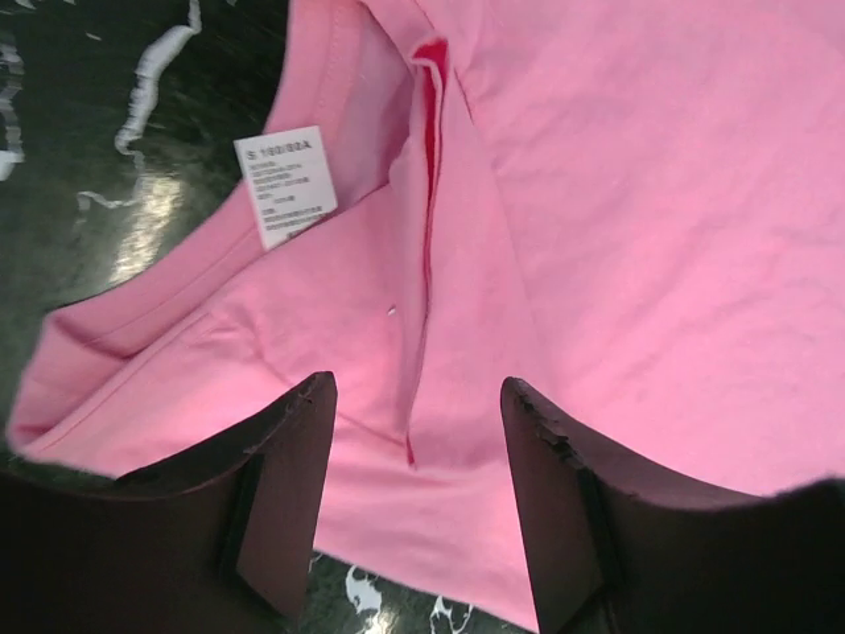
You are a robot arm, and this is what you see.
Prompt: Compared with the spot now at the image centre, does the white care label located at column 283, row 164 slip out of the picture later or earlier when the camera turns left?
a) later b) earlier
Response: a

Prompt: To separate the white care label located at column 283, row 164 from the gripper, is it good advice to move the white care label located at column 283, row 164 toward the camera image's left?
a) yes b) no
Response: a

